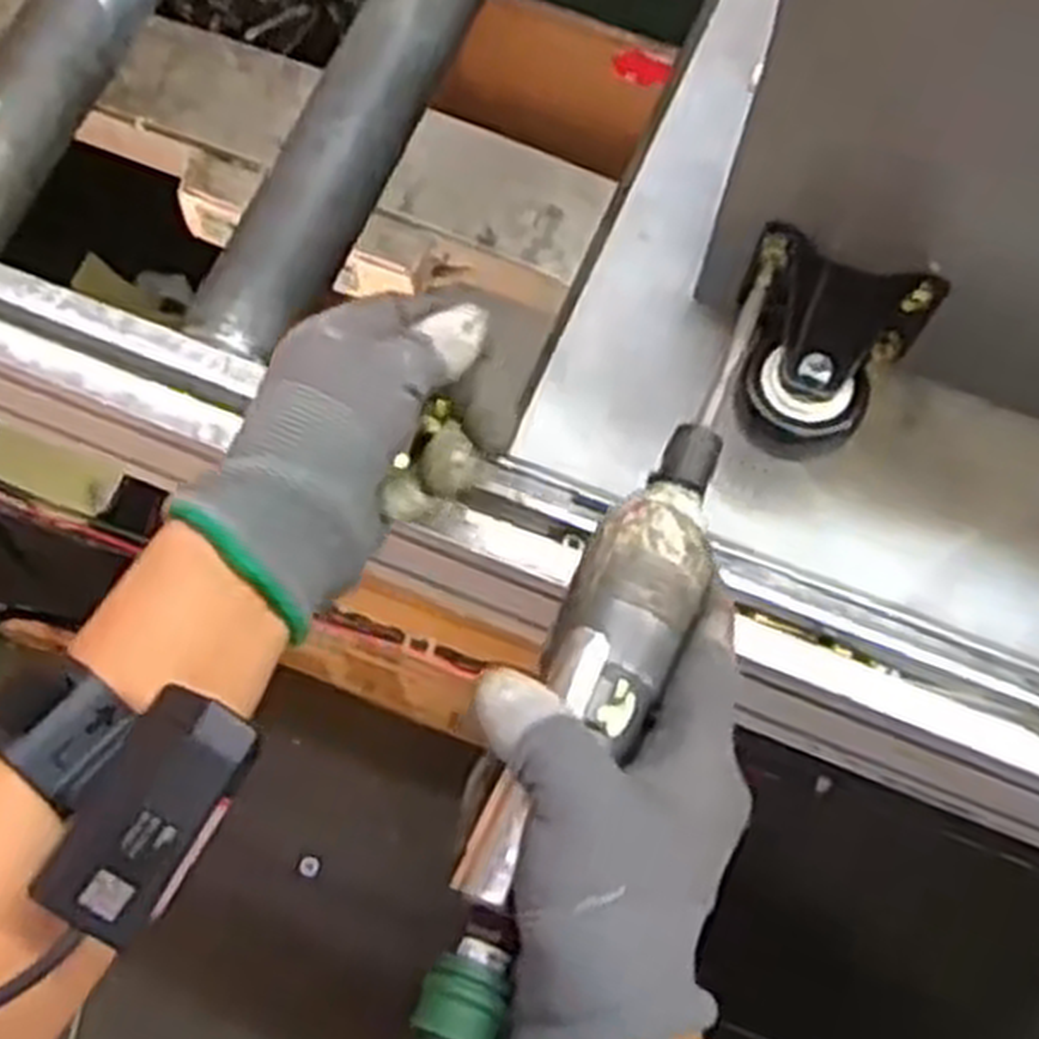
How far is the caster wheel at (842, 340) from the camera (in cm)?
46.8
